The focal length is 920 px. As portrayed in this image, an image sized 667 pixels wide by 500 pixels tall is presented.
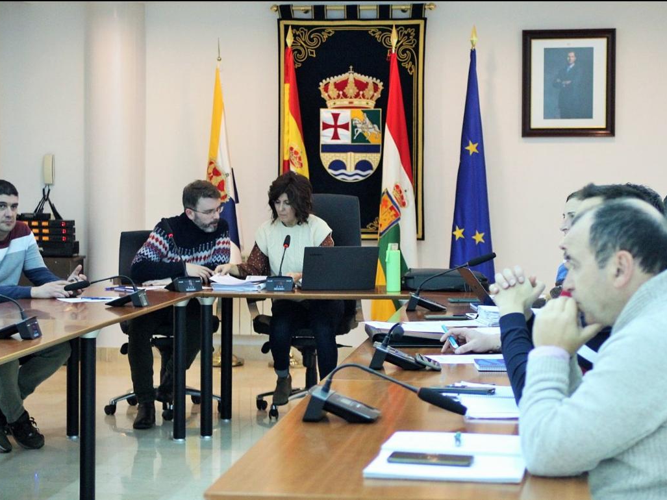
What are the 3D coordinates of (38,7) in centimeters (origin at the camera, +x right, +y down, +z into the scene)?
(-207, -170, 644)

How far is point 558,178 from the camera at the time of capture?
6.07 meters

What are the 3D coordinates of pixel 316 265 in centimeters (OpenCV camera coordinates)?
(-8, 7, 433)

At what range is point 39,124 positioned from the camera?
6.46m

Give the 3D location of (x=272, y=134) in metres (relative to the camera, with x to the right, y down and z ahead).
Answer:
(-0.42, -0.79, 6.30)

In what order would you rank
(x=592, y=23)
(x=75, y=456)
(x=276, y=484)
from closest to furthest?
1. (x=276, y=484)
2. (x=75, y=456)
3. (x=592, y=23)

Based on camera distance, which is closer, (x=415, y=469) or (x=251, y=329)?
(x=415, y=469)

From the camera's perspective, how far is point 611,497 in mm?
1424

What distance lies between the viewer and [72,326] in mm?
3215

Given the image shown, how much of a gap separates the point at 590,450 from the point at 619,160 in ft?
16.2

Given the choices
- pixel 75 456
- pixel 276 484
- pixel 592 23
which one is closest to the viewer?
pixel 276 484

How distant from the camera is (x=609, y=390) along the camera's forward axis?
4.45 ft

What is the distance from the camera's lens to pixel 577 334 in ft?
5.01

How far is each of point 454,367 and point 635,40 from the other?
428 centimetres

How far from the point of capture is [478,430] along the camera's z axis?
5.67 feet

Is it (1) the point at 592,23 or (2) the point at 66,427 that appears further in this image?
(1) the point at 592,23

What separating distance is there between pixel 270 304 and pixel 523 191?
73.8 inches

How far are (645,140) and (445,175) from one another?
4.29ft

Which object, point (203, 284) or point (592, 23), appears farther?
point (592, 23)

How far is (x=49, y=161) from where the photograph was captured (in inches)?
251

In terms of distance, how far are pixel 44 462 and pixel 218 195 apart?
1601 millimetres

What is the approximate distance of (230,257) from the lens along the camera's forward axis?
18.5 ft

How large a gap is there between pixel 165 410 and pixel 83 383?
147 cm
